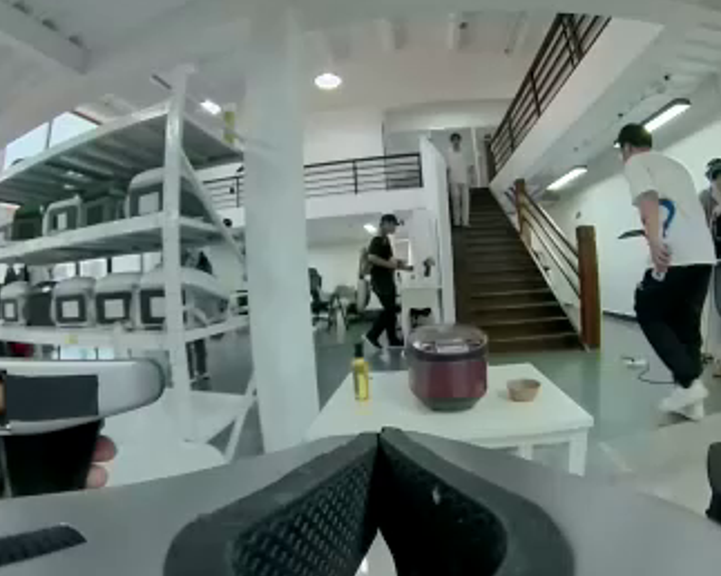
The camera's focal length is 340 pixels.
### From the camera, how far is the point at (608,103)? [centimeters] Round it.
248 cm

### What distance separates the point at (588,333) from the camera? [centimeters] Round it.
305 cm

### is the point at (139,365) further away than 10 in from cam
no

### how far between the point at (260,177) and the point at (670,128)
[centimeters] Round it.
431 cm

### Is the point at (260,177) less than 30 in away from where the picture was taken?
no

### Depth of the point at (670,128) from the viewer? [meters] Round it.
2.67 m

